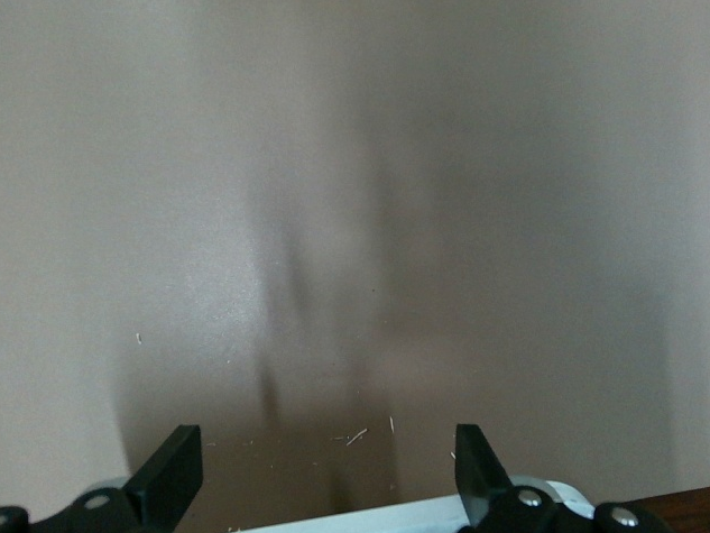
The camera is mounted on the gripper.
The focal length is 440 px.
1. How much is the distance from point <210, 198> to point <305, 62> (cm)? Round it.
10 cm
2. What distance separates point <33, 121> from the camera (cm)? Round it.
25 cm
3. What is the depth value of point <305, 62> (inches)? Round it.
10 in
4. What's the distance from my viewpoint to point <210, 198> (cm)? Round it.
26 cm
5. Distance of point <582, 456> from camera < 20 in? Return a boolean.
true
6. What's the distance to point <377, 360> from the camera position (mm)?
277 mm
